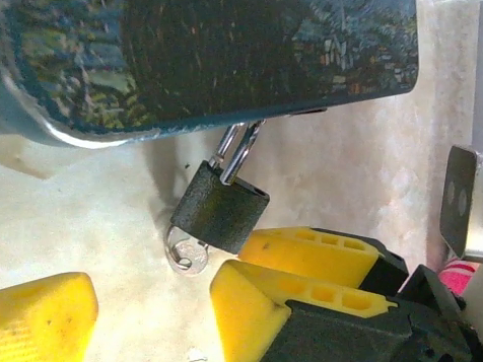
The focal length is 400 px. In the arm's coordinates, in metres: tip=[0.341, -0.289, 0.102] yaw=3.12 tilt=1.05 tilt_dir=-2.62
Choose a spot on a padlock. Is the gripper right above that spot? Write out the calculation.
Padlock: at (221, 207)
Spot straight below the gripper: (93, 245)
Error right in the image ≈ 0.036 m
Error up in the image ≈ 0.012 m
Image right, in the arm's axes = (cos(yaw), sin(yaw)) = (cos(3.12), sin(3.12)) = (-1.000, 0.022)
Image up, in the arm's axes = (-sin(yaw), cos(yaw)) = (-0.022, -1.000)
Move = error right × image right + error up × image up = 0.036 × (-1.000, 0.022) + 0.012 × (-0.022, -1.000) = (-0.036, -0.011) m
Goal = tip + move = (0.341, -0.289) + (-0.036, -0.011) = (0.305, -0.300) m
Distance to move = √((-0.036)² + (-0.011)²) = 0.038 m
Lined up (within 0.02 m)? 0.038 ≥ 0.02, so no
